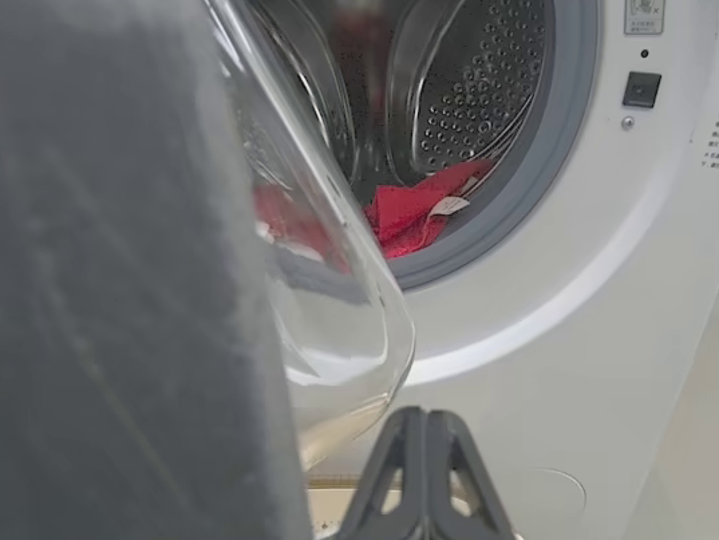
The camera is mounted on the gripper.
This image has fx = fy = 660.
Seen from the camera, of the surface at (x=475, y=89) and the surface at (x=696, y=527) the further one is the surface at (x=475, y=89).
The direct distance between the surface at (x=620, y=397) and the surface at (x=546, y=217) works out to 16 cm.
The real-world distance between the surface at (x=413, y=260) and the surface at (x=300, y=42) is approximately 36 cm.
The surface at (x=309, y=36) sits 71 cm from the camera.
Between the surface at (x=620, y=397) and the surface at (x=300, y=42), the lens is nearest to the surface at (x=620, y=397).
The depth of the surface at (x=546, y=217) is 44 cm.
